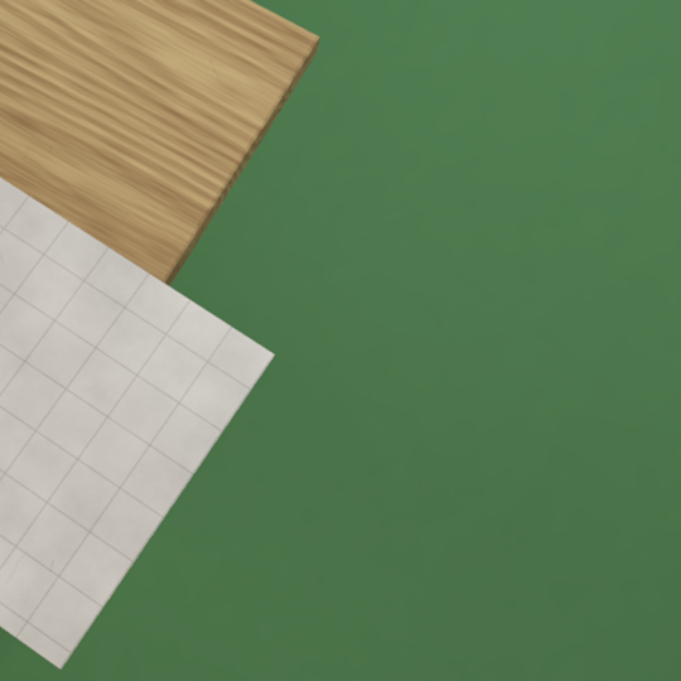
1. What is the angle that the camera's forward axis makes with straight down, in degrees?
16 deg
